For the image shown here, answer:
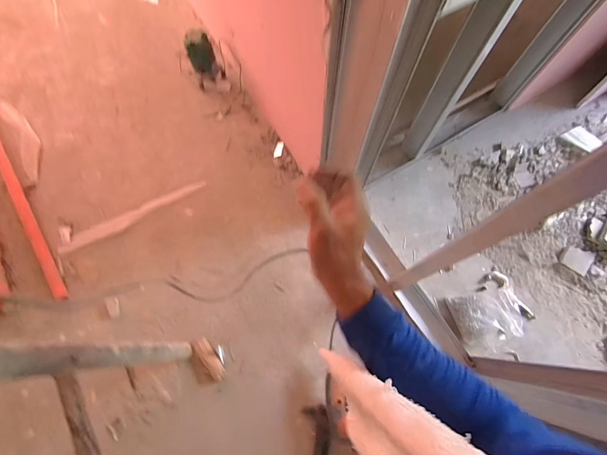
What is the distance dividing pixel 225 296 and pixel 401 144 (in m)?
0.753

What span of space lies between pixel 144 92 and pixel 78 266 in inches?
25.80

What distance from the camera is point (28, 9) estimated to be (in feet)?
4.125

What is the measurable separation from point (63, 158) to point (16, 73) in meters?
0.462

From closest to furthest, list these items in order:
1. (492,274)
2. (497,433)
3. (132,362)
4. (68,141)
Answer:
(497,433) < (132,362) < (492,274) < (68,141)

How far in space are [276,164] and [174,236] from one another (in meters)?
0.406

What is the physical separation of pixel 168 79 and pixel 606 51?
1468mm

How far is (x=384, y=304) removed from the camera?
1.148ft

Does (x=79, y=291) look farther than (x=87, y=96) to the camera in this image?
No

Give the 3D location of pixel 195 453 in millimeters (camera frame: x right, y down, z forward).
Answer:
(-281, 588, 786)

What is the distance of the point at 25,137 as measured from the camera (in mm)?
1049

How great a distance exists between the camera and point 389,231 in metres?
0.973

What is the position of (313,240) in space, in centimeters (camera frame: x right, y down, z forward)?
(1.1, 1.4, 31.6)

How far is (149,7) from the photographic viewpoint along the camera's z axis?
4.132ft

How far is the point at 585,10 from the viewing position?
78.6 cm

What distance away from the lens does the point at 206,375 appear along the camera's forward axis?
2.740 feet

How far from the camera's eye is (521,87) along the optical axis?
0.999 m

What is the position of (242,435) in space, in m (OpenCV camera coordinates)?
(-0.159, 0.548, 0.795)

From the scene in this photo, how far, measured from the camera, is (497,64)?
3.372 ft

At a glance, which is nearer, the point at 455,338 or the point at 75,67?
the point at 455,338

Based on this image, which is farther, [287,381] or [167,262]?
[167,262]

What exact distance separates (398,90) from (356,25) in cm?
14.0

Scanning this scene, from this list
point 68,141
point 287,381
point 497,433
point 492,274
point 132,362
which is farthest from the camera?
point 68,141
